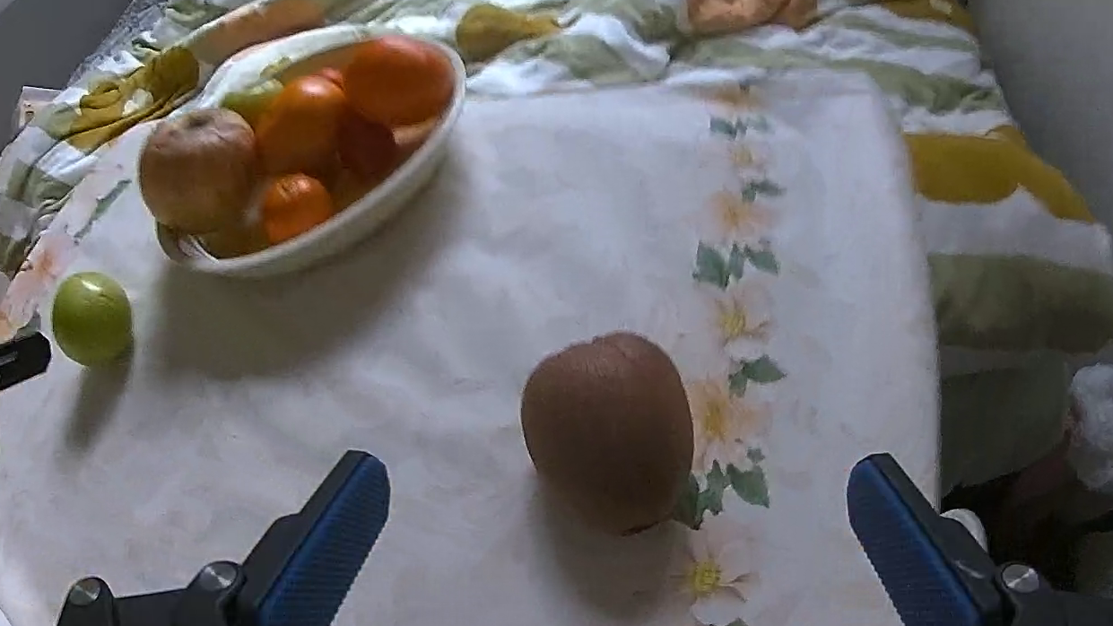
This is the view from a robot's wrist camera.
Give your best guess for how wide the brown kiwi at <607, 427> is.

51 mm

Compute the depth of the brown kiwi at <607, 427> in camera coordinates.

156 mm

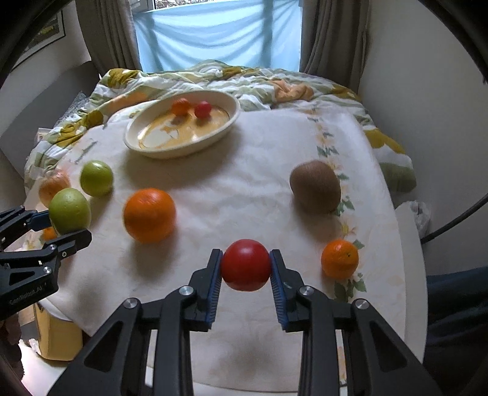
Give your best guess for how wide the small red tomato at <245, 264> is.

28 mm

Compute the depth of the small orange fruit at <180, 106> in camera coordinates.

288 mm

